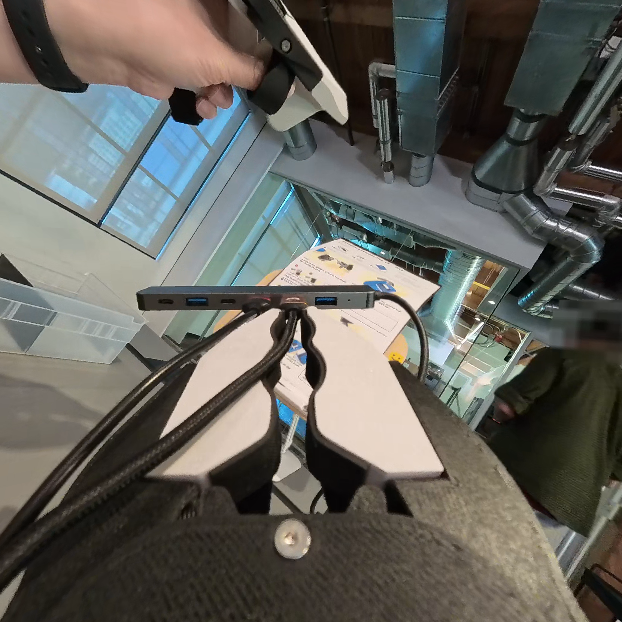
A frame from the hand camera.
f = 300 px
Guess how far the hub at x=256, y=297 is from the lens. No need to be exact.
approximately 17 centimeters
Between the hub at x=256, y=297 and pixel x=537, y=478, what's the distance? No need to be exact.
approximately 146 centimeters
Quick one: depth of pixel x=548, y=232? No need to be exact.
approximately 248 centimeters
